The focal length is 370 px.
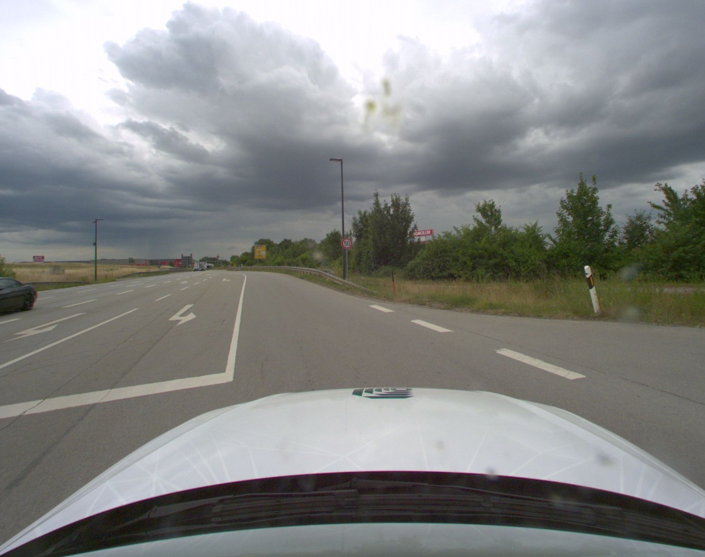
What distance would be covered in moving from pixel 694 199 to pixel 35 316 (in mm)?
26281

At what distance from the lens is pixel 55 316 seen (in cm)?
1294

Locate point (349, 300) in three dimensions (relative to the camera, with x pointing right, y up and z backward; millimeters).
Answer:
(-38, -723, -12800)

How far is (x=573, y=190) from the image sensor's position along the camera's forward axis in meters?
17.0

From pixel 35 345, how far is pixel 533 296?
11609 mm

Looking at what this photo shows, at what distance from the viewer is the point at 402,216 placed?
83.8 feet

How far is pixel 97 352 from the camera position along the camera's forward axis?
7.10m

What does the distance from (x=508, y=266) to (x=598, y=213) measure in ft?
16.4

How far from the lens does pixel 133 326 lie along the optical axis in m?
9.92

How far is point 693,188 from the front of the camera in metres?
14.9

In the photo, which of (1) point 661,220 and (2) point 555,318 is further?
(1) point 661,220

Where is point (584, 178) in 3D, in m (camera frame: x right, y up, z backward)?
(11.71, 4.91, -17.19)

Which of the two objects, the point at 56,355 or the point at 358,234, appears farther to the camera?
the point at 358,234

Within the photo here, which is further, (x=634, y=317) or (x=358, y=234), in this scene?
(x=358, y=234)

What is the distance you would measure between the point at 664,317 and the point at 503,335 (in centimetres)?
342

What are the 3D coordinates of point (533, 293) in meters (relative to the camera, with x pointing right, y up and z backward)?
(5.13, -0.41, -10.00)

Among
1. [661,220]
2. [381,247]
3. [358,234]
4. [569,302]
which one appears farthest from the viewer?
[358,234]

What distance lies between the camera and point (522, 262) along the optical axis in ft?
58.7

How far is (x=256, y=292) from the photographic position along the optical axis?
18.2 metres

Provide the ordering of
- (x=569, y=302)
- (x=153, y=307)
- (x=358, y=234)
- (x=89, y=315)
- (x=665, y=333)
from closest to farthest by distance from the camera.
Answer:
(x=665, y=333) → (x=569, y=302) → (x=89, y=315) → (x=153, y=307) → (x=358, y=234)

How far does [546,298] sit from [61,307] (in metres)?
18.5

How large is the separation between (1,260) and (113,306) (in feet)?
80.8

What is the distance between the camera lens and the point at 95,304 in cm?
1629
